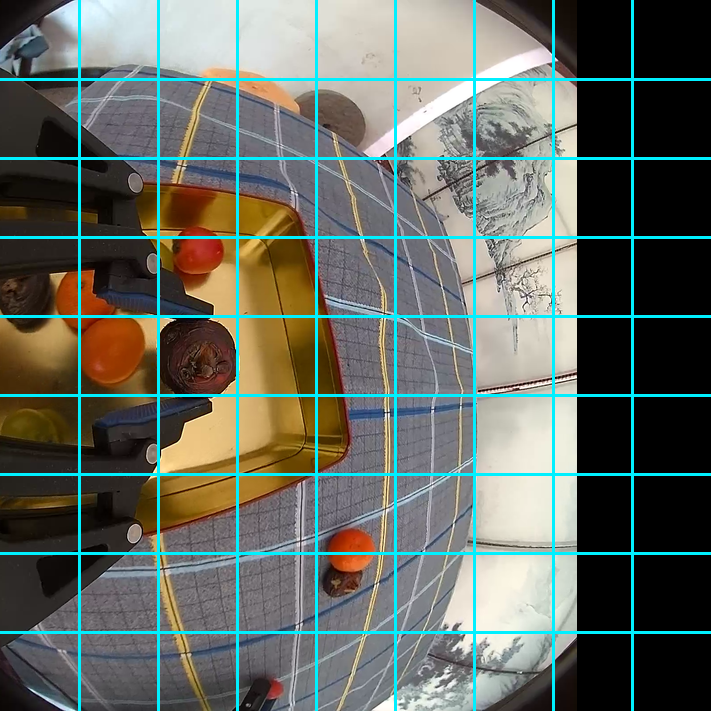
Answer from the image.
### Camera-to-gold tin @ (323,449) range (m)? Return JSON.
{"estimate_m": 0.167}

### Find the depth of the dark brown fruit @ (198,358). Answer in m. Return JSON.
{"estimate_m": 0.100}

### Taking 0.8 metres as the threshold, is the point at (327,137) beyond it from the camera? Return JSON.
{"estimate": false}

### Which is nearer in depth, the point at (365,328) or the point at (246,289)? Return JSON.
{"estimate": "point at (246,289)"}

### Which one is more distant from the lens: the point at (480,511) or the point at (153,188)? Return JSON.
{"estimate": "point at (480,511)"}

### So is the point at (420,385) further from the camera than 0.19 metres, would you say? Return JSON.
{"estimate": true}

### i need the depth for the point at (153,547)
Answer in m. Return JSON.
{"estimate_m": 0.127}

